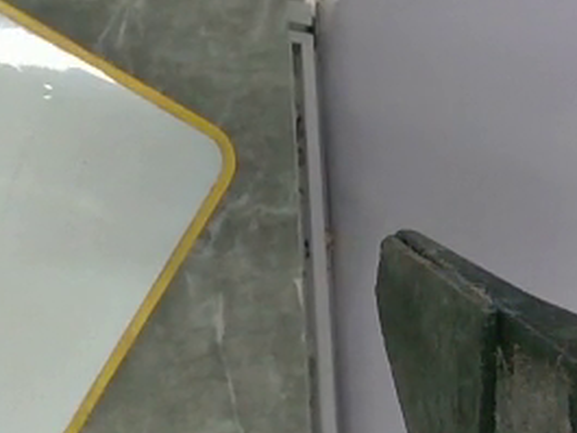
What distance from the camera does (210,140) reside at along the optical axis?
42.8 cm

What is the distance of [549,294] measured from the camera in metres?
0.443

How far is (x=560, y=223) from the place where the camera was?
44.0 cm

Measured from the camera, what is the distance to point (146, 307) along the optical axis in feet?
1.442

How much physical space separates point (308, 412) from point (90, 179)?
22.1cm

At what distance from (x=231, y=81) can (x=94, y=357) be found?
25.1cm

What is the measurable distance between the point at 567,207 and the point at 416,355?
1.058 feet

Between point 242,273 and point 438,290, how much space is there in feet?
1.454

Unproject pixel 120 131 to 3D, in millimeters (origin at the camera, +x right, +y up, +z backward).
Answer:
(-84, 42, -420)

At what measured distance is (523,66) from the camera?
0.477m

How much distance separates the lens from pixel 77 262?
1.408 feet

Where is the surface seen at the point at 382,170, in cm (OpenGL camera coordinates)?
(6.2, 3.2, -60.1)

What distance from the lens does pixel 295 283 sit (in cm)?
58.0

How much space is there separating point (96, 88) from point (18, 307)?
12.0 cm

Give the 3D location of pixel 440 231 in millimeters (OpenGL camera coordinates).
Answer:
(88, -8, -532)

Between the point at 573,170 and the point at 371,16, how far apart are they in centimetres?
25.1

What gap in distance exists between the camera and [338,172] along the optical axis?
25.73 inches

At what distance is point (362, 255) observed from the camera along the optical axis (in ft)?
1.996
